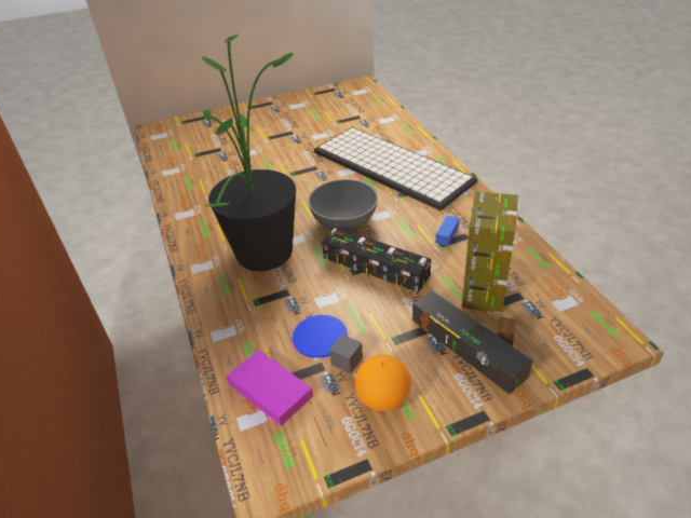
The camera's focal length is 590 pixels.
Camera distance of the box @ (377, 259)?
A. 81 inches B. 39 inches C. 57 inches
B
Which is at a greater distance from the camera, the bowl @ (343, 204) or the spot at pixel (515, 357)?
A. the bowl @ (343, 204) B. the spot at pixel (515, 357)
A
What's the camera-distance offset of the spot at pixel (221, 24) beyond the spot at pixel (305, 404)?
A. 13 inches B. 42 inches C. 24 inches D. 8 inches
C
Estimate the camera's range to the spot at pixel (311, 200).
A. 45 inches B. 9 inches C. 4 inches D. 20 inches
A
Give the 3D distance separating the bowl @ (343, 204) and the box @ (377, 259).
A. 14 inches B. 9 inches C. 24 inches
B
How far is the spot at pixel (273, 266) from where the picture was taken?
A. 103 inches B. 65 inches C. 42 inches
C
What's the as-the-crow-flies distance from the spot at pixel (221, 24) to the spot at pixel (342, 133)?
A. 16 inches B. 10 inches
A
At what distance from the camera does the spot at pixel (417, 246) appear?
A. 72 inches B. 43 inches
B
